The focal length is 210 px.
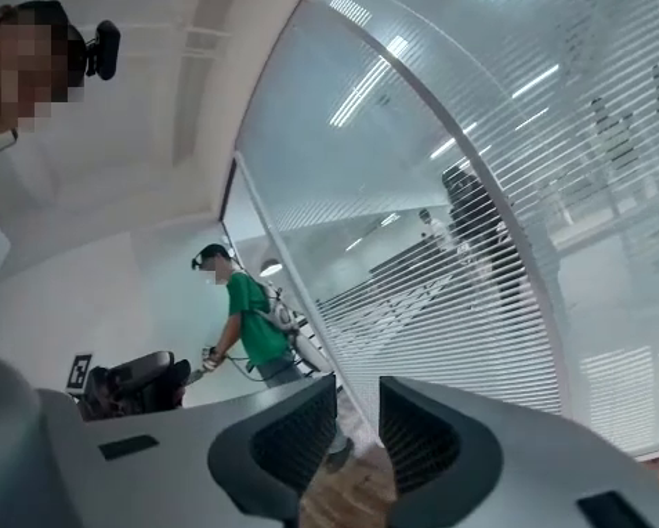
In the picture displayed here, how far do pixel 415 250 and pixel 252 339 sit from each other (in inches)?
47.23

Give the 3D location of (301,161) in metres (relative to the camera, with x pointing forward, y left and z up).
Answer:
(0.800, 0.117, 0.415)

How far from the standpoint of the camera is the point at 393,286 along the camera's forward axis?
63.5 cm

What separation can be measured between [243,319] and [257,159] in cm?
99.2

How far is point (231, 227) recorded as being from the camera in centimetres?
186.8

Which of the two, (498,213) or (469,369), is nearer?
(498,213)

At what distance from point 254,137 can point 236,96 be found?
40.6cm

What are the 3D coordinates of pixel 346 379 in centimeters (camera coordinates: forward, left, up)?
(103.0, -8.0, -62.2)

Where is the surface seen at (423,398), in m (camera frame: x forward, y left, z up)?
(0.073, -0.039, -0.057)

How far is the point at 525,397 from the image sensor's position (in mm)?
366

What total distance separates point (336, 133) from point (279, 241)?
631 mm

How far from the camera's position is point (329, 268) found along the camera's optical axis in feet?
2.80

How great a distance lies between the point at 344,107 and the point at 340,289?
657 mm

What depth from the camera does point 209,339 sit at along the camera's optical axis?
64.44 inches

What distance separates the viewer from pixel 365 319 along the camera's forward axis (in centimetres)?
78.0

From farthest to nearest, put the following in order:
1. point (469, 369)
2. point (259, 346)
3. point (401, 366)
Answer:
point (259, 346), point (401, 366), point (469, 369)

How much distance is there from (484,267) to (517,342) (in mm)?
215

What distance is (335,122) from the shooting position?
619 millimetres

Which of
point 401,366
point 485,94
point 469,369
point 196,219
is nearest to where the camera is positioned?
point 485,94

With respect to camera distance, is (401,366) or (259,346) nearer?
(401,366)

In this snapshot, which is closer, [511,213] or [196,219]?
[511,213]

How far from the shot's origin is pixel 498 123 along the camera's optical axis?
0.995 ft

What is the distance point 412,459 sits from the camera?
0.223ft
